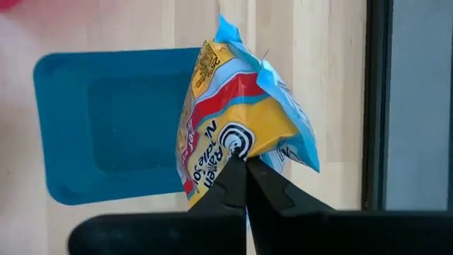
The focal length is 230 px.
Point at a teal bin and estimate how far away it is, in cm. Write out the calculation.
Pixel: (106, 127)
Edges: (116, 52), (122, 197)
Span in pixels = √((122 − 116)² + (197 − 52)²) = 145 px
Actual span ≈ 16.3 cm
Distance from the camera = focal length × actual span ÷ span in pixels = 230 × 16.3 ÷ 145 = 25.9 cm
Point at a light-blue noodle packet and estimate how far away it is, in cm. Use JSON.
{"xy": [237, 116], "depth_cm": 10.4}
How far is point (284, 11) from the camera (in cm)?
27.7
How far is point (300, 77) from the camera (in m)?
0.28
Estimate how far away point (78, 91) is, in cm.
24.9
